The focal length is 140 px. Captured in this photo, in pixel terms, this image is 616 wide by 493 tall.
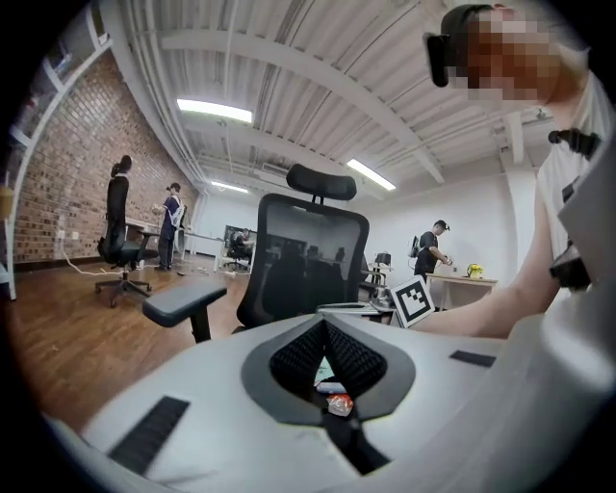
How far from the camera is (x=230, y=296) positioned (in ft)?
5.47

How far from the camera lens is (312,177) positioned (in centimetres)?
67.7

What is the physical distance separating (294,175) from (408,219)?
3175 millimetres

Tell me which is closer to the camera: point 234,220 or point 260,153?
point 260,153

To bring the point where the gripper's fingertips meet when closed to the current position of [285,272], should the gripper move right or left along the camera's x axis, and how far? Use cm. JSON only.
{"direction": "left", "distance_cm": 11.4}

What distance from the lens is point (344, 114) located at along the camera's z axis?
5.535 feet

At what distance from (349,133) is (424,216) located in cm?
221.5

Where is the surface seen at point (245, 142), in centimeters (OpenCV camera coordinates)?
(-120.0, -181.3, 215.6)

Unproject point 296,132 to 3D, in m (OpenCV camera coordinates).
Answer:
(-0.284, -1.947, 2.182)

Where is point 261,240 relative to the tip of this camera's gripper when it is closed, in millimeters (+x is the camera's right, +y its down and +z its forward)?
(-209, -66, 437)

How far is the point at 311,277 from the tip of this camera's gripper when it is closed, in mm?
471

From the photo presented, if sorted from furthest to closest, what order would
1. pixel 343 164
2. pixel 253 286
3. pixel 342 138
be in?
pixel 343 164
pixel 342 138
pixel 253 286

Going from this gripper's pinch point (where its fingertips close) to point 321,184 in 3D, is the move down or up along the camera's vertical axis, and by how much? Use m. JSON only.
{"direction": "up", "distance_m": 0.344}

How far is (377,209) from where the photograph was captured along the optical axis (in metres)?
3.58

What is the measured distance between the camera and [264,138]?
87.16 inches

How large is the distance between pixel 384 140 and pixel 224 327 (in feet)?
10.89

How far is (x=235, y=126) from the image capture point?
77.08 inches

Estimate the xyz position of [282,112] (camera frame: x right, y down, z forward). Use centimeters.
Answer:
(-46.5, -199.3, 174.0)

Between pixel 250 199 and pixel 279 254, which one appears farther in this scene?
pixel 250 199

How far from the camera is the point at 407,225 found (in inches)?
114.06

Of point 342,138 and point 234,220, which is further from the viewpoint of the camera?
point 234,220

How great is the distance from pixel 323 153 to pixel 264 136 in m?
1.22

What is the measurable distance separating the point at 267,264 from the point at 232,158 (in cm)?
355.0

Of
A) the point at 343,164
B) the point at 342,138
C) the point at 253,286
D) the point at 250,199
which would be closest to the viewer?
the point at 253,286

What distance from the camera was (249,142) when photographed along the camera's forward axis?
218.9 cm

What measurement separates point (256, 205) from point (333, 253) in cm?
413.9

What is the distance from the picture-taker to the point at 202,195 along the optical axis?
3.48 meters
